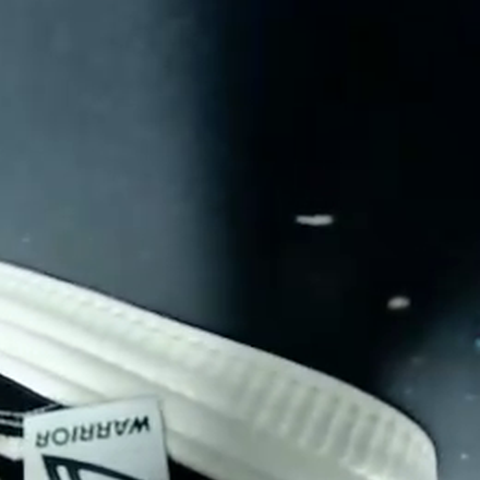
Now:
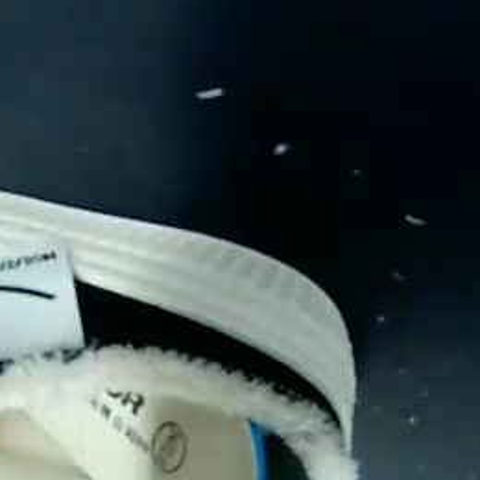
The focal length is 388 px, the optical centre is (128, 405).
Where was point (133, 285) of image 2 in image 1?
[227, 465]
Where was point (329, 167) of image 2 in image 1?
[454, 329]
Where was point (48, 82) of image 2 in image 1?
[97, 177]
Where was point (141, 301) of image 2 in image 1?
out of view
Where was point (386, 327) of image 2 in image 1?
[470, 460]
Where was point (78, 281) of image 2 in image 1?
[171, 461]
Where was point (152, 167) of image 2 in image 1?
[244, 295]
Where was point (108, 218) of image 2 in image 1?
[193, 340]
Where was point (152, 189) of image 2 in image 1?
[244, 316]
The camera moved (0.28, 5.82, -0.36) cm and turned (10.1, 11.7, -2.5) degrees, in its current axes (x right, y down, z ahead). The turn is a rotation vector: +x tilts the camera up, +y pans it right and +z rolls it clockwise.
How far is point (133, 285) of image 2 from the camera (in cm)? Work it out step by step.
Same point in image 1: (227, 465)
Lens distortion: small
Corrected for the turn = (227, 465) rotated by (-10.1, -11.7, 2.5) degrees = (144, 538)
Parallax in y = 538 - 285 = 253 px
Pixels from centre = 538 - 405 = 133 px
Depth = (focal length * move down - pixels from centre * move ahead) / parallax = (388 * 5.82 - 133 * (-0.36)) / 253 = (2258.16 - (-47.88)) / 253 = 2306.04 / 253 = 9.1 cm
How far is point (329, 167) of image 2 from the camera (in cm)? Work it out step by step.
Same point in image 1: (454, 329)
Lens distortion: too large to triangulate
Depth by eye ~ 7.4 cm
